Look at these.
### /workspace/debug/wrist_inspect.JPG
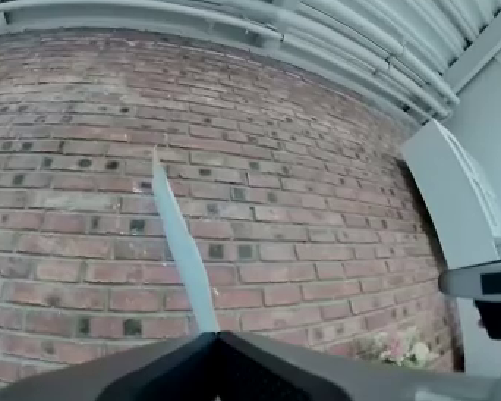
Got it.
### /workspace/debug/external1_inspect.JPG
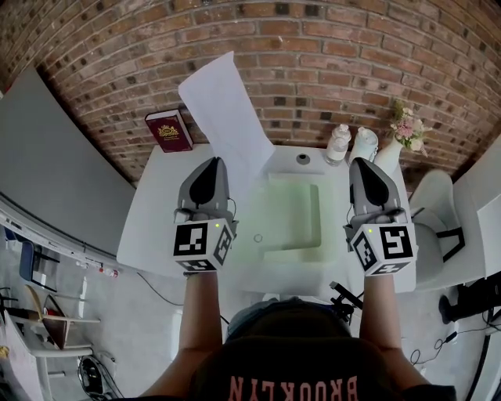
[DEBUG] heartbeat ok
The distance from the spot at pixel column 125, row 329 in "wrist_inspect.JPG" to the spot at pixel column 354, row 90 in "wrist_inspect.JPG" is 190 cm.
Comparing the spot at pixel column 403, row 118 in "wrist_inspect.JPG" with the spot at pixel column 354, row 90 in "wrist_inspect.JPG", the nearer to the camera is the spot at pixel column 354, row 90 in "wrist_inspect.JPG".
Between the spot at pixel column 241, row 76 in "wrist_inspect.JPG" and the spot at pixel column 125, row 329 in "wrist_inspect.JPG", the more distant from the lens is the spot at pixel column 241, row 76 in "wrist_inspect.JPG".
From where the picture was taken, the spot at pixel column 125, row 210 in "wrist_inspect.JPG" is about 48 cm away.
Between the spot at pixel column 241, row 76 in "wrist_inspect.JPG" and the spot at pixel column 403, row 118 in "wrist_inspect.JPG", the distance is 162 cm.
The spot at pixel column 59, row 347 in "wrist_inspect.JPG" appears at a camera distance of 28 cm.
